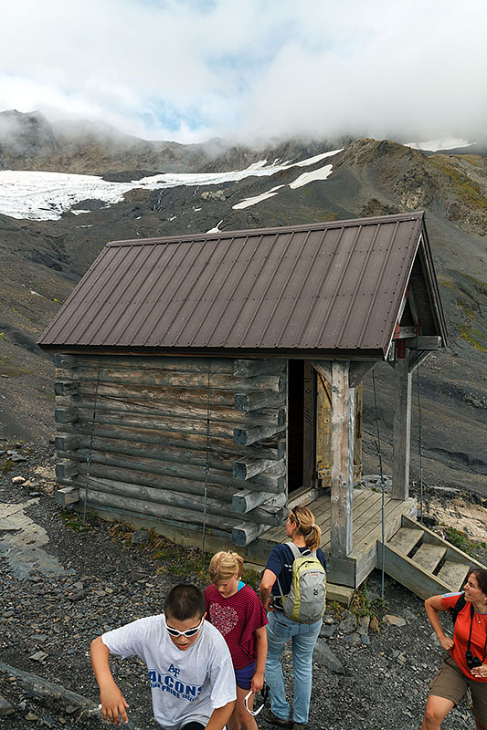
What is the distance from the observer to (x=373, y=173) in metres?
60.1

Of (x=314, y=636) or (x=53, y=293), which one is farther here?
(x=53, y=293)

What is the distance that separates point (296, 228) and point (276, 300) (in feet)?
5.19

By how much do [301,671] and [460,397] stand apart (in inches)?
865

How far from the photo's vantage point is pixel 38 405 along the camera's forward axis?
1722cm

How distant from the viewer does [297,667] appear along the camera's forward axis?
4.45m

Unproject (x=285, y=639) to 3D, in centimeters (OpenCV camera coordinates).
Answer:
(34, 225, 438)

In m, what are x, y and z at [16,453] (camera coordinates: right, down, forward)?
(-5.21, 2.03, 12.27)

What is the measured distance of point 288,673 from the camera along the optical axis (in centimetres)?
554

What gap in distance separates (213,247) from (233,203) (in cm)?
5199

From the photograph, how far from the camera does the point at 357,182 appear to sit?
56.7 metres

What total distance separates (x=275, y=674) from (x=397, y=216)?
18.8 feet

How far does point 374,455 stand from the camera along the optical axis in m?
16.9

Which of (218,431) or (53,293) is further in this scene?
(53,293)

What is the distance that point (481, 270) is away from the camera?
4203 cm

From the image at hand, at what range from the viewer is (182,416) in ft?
26.1

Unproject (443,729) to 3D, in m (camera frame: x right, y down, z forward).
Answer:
(1.88, 3.43, 5.02)

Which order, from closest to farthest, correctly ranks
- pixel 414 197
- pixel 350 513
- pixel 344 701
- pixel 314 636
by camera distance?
pixel 314 636 < pixel 344 701 < pixel 350 513 < pixel 414 197

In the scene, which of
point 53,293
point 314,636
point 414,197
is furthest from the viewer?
point 414,197

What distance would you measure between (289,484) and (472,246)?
44.1 m

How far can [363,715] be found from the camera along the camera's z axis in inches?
197

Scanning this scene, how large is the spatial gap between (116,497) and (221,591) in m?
5.71
